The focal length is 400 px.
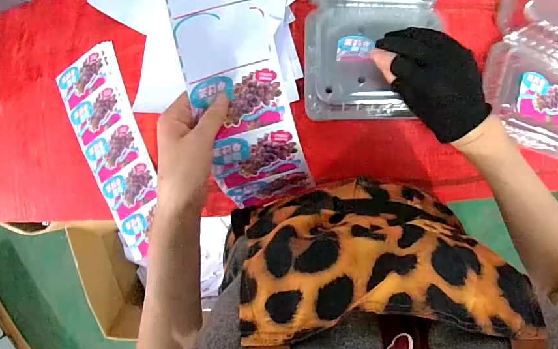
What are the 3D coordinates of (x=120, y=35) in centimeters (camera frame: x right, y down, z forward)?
(-26.4, -20.8, 57.3)

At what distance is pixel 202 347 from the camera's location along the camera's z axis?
0.239 meters

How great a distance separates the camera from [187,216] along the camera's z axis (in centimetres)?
36.4

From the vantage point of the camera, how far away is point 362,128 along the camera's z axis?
0.553 meters

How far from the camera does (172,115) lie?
37.1 cm

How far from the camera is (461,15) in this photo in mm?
525

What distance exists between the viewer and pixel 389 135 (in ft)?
1.795

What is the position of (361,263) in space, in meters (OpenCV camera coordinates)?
(0.052, 0.058, 0.252)

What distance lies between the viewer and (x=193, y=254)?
39.1 centimetres

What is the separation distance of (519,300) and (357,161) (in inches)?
13.79

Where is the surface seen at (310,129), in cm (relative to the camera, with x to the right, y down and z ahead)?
(4.4, -6.3, 56.6)

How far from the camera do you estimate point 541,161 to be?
1.755ft

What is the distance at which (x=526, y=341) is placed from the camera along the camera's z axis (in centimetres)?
18.9
